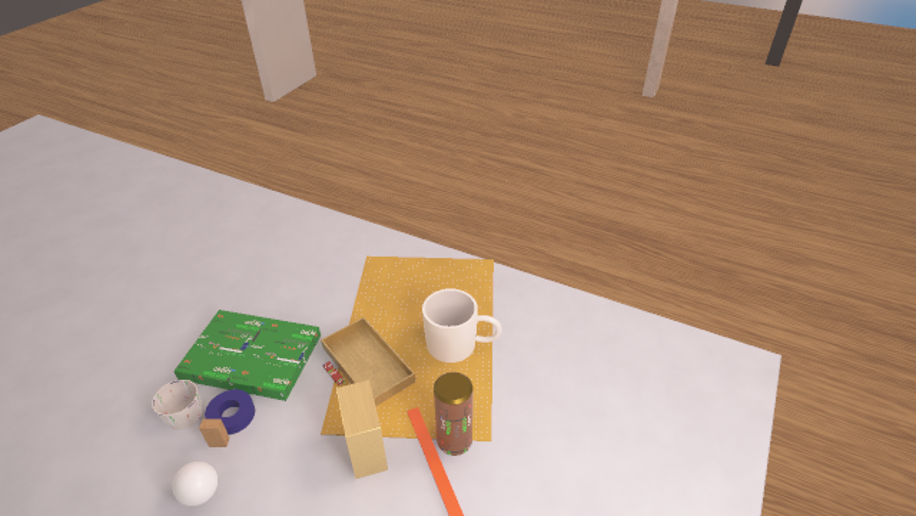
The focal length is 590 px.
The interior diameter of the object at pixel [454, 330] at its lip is 81 millimetres.
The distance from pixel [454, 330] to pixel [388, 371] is 138 millimetres.
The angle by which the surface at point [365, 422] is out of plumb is 89 deg.
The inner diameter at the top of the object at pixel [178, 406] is 62 millimetres.
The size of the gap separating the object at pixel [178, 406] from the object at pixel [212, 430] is 38 millimetres.
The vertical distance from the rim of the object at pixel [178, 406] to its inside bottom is 44 millimetres.
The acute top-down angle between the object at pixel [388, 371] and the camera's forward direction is 37 deg.
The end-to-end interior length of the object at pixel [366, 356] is 154 millimetres.
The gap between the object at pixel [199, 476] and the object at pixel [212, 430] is 43 millimetres.
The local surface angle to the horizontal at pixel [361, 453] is 90 deg.
